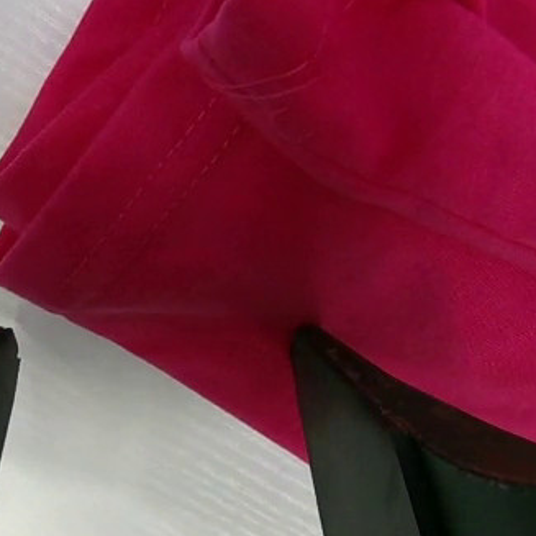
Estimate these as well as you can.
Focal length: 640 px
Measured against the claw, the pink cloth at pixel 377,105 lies right.
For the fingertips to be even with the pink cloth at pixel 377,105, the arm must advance 1.4 cm.
